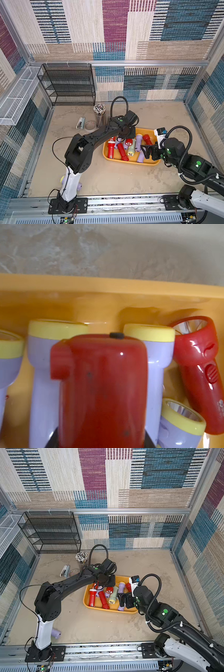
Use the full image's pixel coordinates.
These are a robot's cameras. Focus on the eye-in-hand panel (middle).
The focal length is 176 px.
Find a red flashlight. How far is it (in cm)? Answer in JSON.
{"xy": [101, 397], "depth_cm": 6.0}
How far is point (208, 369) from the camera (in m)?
0.172
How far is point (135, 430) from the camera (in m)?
0.063
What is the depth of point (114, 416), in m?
0.061
